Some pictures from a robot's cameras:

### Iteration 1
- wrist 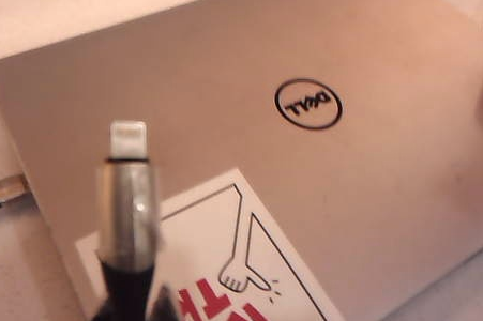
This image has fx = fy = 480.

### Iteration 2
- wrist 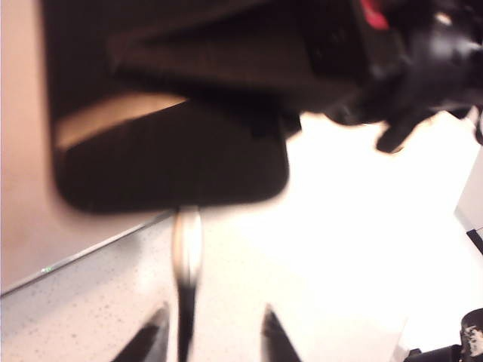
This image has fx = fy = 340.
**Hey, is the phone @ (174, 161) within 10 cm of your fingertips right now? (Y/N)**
Y

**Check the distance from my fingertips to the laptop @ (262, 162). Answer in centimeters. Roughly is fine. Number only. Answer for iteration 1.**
17

